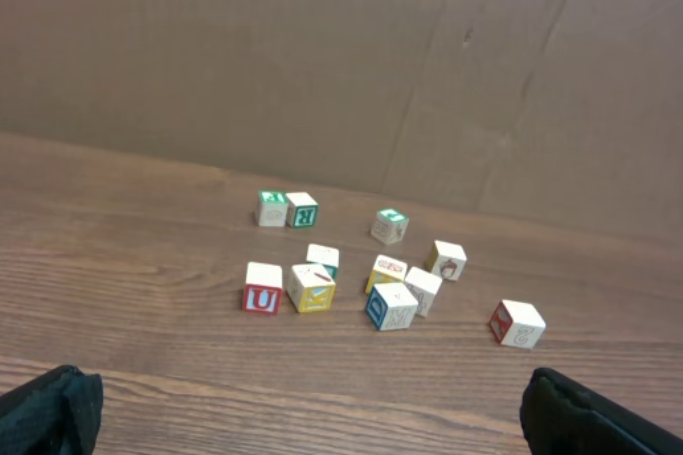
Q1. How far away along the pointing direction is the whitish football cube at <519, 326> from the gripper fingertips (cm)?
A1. Close to 23.0 centimeters.

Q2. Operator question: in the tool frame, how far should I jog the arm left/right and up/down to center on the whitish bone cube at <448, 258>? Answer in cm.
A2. Go 15.9 centimeters to the right and 14.3 centimeters down.

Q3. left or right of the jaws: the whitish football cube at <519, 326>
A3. I'd say right.

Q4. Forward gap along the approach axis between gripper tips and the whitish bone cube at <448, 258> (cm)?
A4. Approximately 32.2 centimeters.

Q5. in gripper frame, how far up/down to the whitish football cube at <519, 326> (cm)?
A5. It's 15.9 centimeters down.

